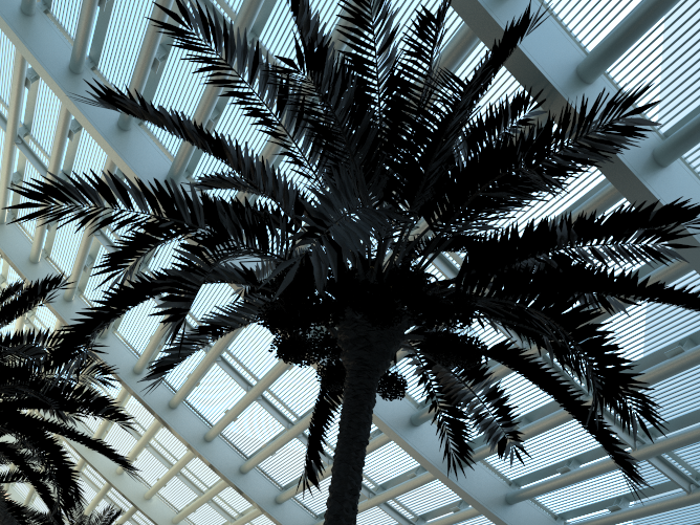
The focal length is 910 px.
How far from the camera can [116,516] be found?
75.5 ft

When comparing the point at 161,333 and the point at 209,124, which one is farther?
the point at 161,333

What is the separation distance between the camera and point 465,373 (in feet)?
26.5

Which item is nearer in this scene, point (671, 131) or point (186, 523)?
point (671, 131)

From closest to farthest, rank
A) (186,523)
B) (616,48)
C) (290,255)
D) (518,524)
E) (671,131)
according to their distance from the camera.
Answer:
(290,255)
(616,48)
(671,131)
(518,524)
(186,523)

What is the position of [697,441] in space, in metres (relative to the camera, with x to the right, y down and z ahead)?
(3.97, 2.00, 10.21)

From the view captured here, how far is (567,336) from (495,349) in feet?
3.66

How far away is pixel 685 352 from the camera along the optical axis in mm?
9487

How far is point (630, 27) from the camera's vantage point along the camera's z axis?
25.3 ft

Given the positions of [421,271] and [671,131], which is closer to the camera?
[421,271]

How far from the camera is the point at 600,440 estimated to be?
7361 millimetres

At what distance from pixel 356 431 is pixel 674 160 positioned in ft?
12.3

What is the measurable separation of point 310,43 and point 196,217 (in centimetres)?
190

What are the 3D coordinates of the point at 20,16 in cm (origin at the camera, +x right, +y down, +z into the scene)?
(-440, -318, 1342)

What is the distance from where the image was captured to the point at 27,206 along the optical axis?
20.7 ft

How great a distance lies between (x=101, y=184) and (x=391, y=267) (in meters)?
2.14

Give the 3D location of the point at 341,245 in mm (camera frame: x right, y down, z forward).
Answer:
(-48, -85, 5226)

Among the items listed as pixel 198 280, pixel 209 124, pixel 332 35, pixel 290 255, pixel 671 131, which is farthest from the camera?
pixel 209 124

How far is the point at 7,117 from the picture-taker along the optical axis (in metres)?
15.6

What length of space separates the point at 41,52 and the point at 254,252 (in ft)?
27.1

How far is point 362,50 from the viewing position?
6.96m

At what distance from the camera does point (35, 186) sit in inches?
250

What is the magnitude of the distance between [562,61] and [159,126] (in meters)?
3.48
